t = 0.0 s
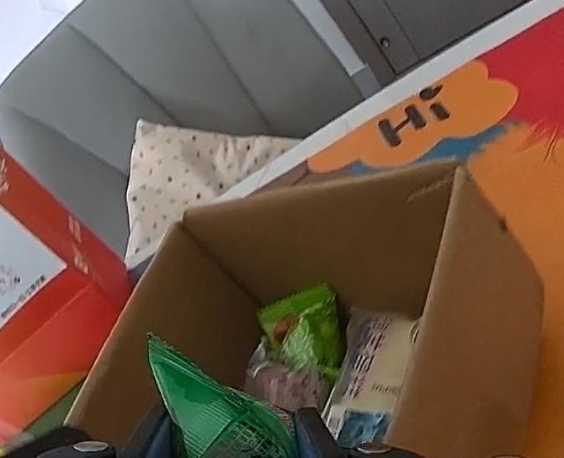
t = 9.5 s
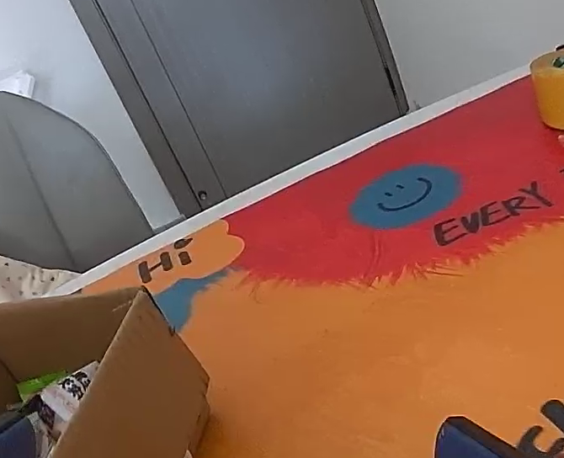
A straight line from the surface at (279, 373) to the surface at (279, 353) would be 1.7 cm long.
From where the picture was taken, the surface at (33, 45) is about 175.6 cm away.
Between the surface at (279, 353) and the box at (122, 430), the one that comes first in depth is the box at (122, 430).
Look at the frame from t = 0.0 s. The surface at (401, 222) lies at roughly 24.8 cm from the camera.
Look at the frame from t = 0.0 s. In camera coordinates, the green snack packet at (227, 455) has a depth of 12.2 cm.
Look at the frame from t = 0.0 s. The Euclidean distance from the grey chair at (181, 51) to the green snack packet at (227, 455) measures 83.1 cm.
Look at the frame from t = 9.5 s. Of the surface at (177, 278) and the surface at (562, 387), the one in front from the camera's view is the surface at (562, 387).
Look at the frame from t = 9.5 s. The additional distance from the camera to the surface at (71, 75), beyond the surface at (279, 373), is 144.1 cm.
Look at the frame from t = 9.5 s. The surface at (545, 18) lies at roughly 111.9 cm from the camera.
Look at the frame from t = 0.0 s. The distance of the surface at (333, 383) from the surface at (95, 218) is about 61.7 cm.
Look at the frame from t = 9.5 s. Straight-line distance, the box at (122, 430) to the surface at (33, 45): 175.1 cm.
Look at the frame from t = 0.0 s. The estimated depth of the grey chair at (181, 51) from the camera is 88.3 cm.
